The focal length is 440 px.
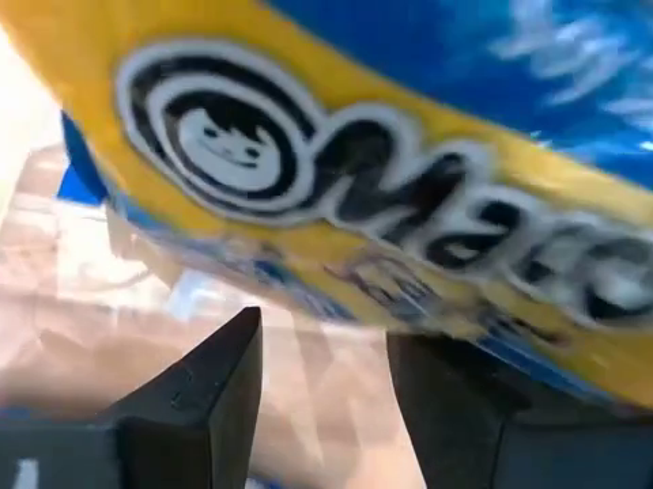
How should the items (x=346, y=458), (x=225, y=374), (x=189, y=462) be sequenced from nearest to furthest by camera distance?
(x=189, y=462)
(x=225, y=374)
(x=346, y=458)

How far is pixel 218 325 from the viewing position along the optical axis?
0.143 metres

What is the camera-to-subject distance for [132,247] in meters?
0.132

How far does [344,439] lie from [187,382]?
0.383ft

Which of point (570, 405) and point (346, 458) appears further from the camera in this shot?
point (346, 458)

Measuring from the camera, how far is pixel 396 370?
0.103 metres

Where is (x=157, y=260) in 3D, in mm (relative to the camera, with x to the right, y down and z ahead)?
(-53, 5, 134)

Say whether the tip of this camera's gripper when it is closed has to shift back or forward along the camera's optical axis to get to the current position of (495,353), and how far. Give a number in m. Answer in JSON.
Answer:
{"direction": "back", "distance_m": 0.037}

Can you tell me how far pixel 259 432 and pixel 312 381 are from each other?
29mm

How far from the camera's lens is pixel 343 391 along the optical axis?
0.519 ft

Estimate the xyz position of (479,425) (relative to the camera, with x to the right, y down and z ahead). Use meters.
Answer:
(0.023, 0.028, 0.070)

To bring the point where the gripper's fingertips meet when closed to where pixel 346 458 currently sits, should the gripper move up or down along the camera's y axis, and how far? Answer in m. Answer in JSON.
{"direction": "down", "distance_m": 0.062}

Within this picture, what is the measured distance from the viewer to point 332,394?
0.518ft

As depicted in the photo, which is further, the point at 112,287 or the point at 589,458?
the point at 112,287

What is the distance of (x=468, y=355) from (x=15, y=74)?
0.132 m

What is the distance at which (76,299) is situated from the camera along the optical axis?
0.134 metres

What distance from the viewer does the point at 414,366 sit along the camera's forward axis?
0.303 feet

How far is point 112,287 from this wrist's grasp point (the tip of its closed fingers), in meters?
0.073

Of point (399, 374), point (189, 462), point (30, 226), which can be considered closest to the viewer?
point (189, 462)

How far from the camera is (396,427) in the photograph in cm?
16.6

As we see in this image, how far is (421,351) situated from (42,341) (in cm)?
12.2

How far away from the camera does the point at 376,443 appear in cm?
16.8

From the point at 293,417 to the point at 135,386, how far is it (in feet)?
0.186

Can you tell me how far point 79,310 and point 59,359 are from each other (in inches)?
0.79

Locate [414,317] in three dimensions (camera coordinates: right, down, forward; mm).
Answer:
(14, 11, 71)

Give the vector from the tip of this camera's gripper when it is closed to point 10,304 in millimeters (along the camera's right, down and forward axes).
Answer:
(-101, 0, 22)

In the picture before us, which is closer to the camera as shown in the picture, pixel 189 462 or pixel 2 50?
pixel 189 462
